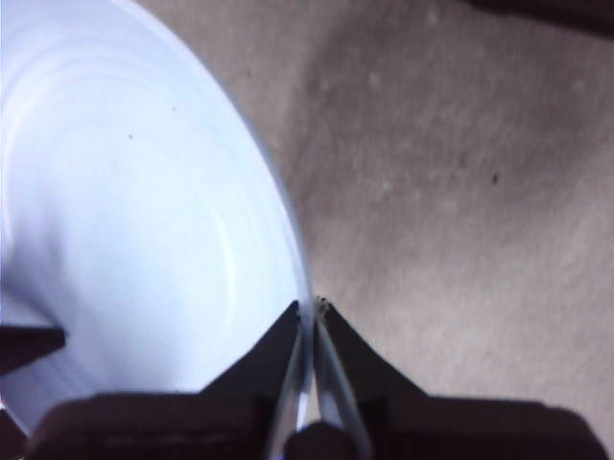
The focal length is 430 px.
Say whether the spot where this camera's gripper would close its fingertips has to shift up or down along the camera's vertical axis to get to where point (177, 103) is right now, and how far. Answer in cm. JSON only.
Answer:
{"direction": "up", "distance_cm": 6.5}

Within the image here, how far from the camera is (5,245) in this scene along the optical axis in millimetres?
190

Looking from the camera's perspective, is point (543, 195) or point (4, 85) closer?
point (4, 85)

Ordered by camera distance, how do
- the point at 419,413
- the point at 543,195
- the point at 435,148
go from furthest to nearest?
the point at 435,148, the point at 543,195, the point at 419,413

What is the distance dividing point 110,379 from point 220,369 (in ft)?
0.190

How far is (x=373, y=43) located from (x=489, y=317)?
0.719 ft

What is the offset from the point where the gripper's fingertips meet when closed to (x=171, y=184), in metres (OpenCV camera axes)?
(-0.049, -0.041, 0.016)

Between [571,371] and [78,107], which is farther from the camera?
[571,371]

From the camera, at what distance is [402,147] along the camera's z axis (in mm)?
324

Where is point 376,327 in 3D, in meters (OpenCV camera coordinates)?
(0.049, 0.079, 0.344)

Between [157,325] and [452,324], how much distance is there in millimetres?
225

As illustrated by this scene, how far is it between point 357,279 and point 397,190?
78 millimetres

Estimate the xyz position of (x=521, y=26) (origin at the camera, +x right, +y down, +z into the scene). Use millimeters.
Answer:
(137, -134, 288)

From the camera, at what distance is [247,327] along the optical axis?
0.493ft

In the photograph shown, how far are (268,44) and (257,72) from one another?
0.024m

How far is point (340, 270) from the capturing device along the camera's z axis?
352 mm

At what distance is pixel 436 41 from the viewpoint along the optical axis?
309 millimetres

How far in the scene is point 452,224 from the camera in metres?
0.315

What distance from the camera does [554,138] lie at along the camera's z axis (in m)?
0.285

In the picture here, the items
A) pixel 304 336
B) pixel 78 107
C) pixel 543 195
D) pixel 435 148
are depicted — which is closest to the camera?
pixel 304 336

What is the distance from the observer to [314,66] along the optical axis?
1.132 ft

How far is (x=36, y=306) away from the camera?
19.4 cm

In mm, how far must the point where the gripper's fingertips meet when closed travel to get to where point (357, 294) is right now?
219

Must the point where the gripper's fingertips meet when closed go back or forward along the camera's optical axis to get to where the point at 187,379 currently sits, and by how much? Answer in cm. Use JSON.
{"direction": "forward", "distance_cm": 3.1}

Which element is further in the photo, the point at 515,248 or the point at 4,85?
the point at 515,248

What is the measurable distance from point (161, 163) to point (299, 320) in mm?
75

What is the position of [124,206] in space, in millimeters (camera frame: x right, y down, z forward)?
(-71, -8, 162)
